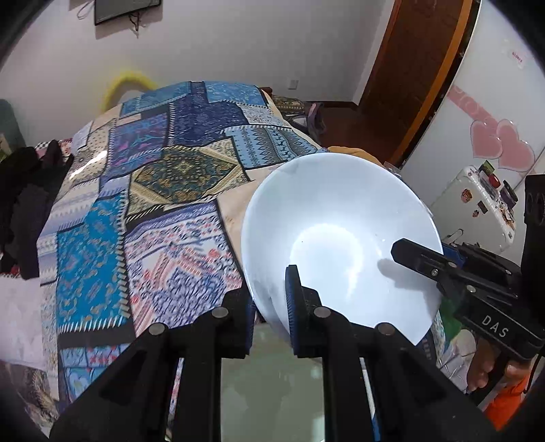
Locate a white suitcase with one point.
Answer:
[477, 204]

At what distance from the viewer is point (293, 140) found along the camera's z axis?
1.616 feet

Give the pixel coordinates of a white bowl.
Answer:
[341, 221]

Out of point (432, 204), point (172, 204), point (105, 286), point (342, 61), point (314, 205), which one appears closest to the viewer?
point (314, 205)

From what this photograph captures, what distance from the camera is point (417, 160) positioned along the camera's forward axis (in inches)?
41.61

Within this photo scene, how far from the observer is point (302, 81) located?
151.8cm

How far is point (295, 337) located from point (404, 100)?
6.874 feet

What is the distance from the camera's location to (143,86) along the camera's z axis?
0.927 m

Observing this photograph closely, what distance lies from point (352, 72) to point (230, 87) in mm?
1720

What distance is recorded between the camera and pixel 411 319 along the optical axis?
0.369 feet

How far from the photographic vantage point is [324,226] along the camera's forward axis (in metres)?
0.167

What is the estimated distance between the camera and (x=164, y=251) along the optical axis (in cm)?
26.1

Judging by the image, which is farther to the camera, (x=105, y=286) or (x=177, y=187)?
(x=177, y=187)

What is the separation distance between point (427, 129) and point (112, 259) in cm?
146.6

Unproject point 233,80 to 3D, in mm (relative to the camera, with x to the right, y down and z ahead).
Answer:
(-287, -1004, 1248)

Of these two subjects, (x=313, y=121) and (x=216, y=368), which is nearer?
(x=216, y=368)

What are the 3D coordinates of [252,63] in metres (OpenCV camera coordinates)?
(-0.148, -1.126, 1.199)

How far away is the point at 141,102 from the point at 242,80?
1025mm

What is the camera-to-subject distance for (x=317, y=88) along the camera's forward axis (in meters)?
1.648
